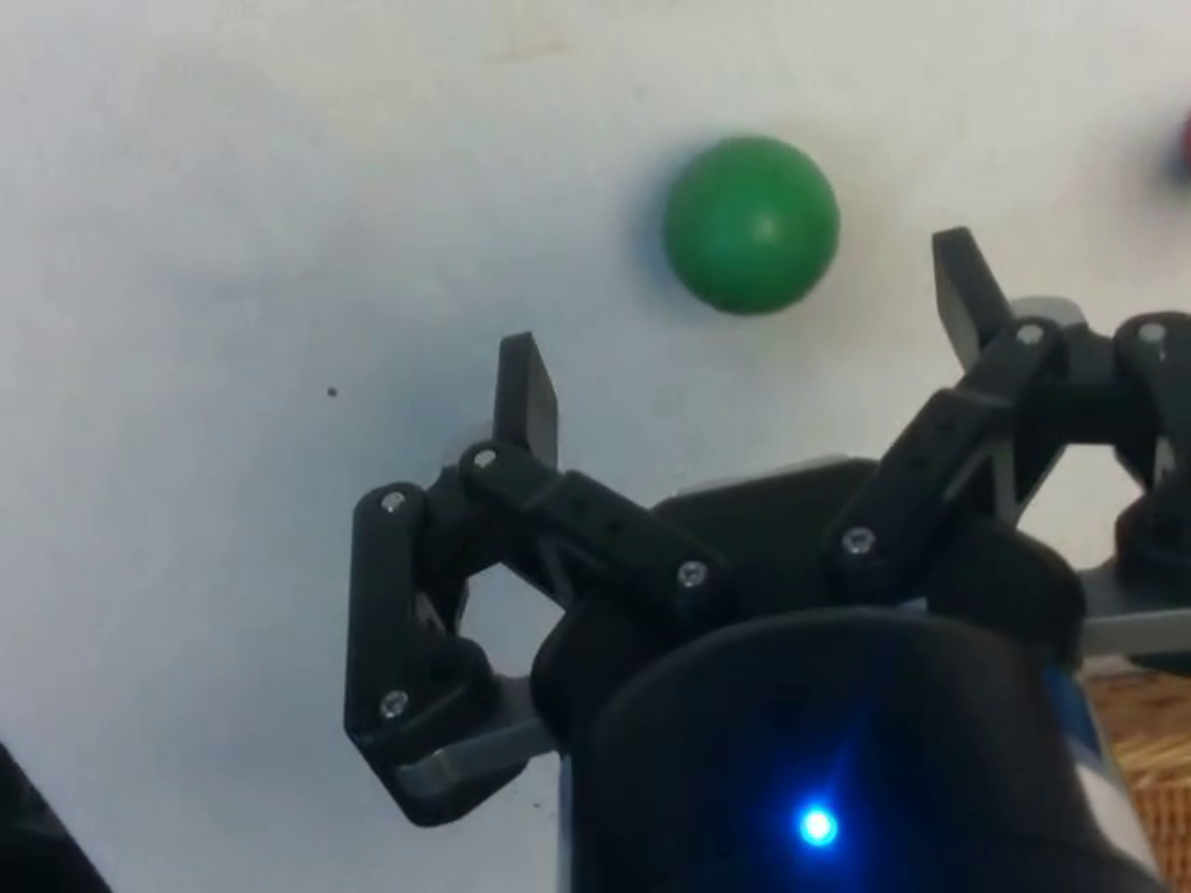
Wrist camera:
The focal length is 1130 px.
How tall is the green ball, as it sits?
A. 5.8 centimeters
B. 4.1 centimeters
B.
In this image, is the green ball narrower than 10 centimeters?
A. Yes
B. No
A.
